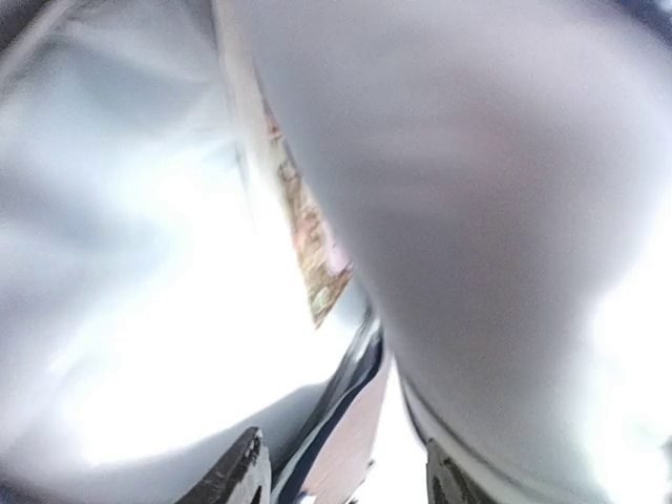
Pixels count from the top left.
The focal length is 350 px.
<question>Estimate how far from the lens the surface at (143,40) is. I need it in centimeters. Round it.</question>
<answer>~11 centimeters.</answer>
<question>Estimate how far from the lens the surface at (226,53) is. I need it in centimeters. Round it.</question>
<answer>~15 centimeters.</answer>
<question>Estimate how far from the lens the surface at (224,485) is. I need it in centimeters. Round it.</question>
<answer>~6 centimeters.</answer>
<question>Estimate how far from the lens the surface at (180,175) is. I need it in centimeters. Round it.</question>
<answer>~14 centimeters.</answer>
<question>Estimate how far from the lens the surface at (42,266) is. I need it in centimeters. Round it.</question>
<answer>~9 centimeters.</answer>
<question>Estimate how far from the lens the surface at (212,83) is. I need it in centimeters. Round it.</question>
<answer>~15 centimeters.</answer>
